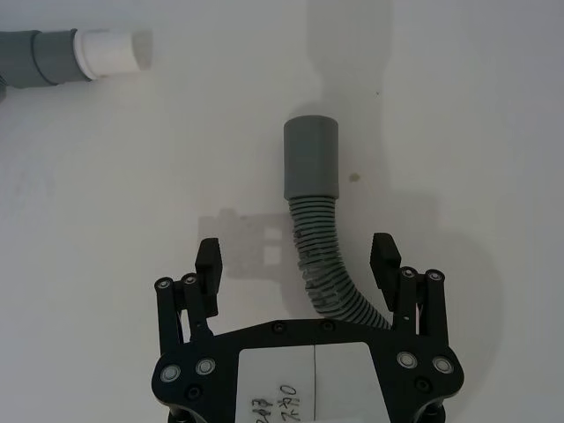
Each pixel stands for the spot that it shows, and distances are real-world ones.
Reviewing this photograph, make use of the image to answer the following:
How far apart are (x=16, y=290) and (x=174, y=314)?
0.124m

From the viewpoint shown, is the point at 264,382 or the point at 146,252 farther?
the point at 146,252

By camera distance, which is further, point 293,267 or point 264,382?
point 293,267

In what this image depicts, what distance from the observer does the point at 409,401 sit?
3.70 inches

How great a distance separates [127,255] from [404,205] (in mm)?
154

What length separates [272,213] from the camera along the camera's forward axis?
19.2 centimetres

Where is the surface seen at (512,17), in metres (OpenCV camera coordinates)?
(0.128, -0.109, 0.193)

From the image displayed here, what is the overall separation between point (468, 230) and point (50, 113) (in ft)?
0.811

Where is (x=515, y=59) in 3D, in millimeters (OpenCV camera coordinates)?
(128, -84, 189)

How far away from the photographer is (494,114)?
185 millimetres

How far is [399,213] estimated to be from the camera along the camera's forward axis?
7.23 inches

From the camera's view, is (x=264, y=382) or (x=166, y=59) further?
(x=166, y=59)

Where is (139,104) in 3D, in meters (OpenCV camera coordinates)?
(-0.084, -0.063, 0.201)

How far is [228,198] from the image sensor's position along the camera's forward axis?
0.628 feet

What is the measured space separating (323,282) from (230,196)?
69 millimetres

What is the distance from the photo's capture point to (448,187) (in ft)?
0.598

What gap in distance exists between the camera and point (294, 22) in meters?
0.206

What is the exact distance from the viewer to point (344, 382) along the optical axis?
0.100m

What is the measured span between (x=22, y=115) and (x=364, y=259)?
21.7 cm

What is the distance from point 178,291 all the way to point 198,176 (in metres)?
0.069

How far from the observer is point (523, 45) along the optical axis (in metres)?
0.190
